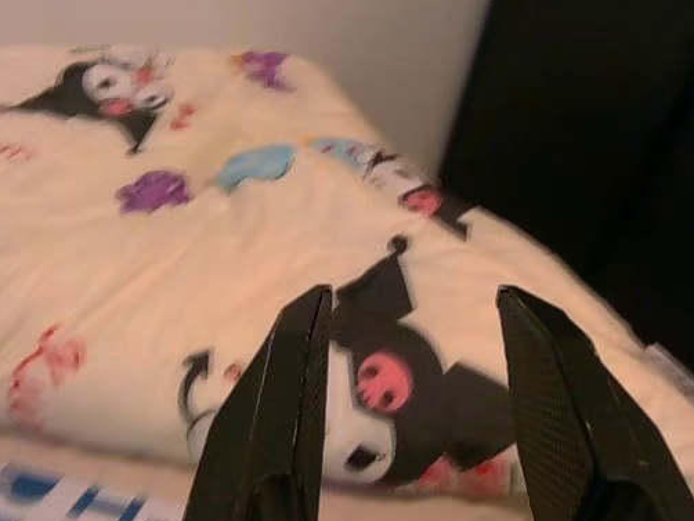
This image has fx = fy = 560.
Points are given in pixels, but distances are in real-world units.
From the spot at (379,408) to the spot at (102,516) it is nineteen centimetres.
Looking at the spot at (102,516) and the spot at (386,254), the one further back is the spot at (386,254).
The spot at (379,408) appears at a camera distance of thirty-seven centimetres.
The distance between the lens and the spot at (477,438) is thirty-seven centimetres.
